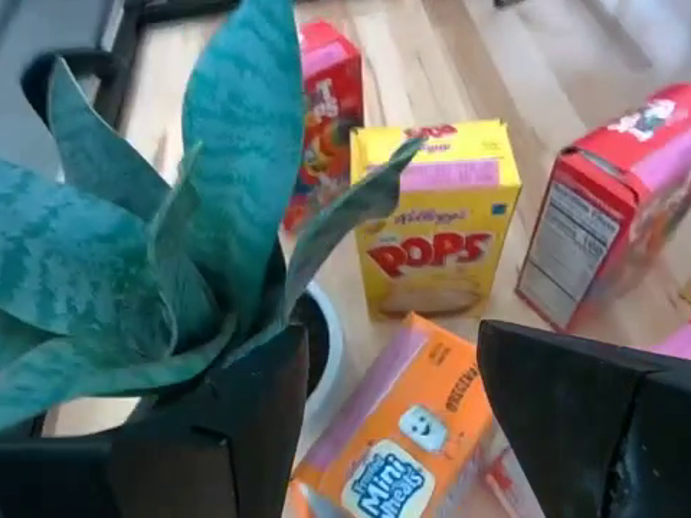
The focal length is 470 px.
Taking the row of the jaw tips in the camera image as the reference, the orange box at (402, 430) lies below it.
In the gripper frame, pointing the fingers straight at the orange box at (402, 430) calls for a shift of 0.008 metres to the right and 0.048 metres down.
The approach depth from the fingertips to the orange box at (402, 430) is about 0.028 metres.
